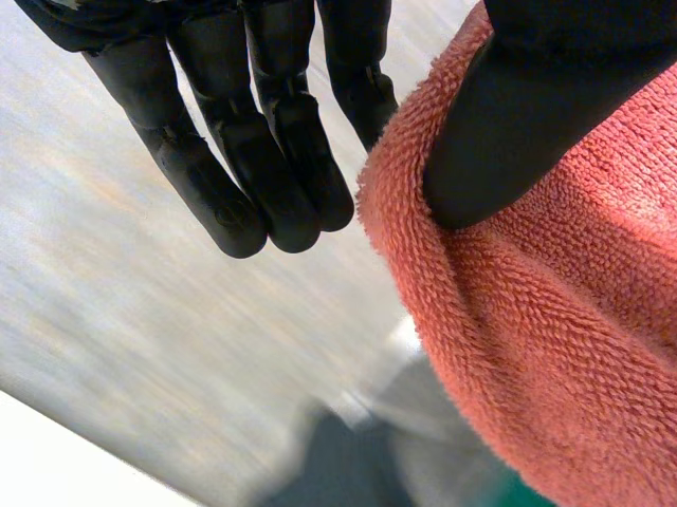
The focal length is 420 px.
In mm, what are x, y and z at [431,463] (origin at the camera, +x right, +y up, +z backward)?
(64, -145, -289)

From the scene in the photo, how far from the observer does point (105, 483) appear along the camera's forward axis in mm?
524

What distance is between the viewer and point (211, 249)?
21.20 inches

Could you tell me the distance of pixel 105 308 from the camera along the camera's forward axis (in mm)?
519

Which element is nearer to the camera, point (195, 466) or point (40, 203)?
point (40, 203)

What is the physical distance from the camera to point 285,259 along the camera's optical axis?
0.56 m

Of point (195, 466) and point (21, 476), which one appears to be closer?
point (21, 476)

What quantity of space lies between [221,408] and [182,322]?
5.27 inches

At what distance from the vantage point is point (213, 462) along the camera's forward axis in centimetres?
58.1

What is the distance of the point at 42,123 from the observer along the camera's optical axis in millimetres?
478

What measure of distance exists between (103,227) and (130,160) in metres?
0.09

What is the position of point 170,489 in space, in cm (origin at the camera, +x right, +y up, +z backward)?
(-23.0, -31.8, -56.1)

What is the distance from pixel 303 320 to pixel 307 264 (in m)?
0.08

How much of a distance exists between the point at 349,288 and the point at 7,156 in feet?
1.46

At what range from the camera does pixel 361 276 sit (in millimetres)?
593

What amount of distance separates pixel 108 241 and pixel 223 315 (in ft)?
0.56

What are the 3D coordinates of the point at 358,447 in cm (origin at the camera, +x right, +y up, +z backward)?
(1.4, -14.2, -30.8)

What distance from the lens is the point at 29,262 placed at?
0.49 meters

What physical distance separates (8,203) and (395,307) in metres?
0.51

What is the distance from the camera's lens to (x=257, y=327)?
56.9 centimetres
